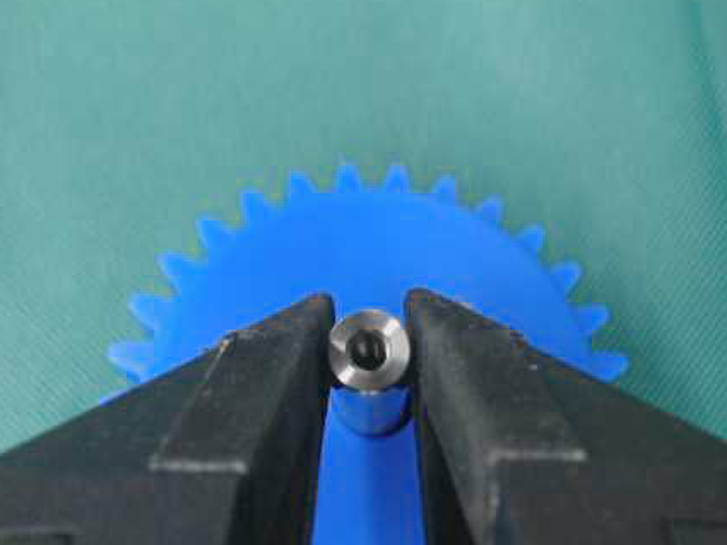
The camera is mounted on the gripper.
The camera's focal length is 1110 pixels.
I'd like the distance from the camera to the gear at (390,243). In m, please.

0.196 m

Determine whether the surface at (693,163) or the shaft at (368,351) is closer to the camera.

The shaft at (368,351)

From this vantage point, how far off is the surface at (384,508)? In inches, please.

7.2 in

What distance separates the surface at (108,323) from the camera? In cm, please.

22.9 cm

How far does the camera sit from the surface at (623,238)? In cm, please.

23.8 cm

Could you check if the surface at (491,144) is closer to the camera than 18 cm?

No

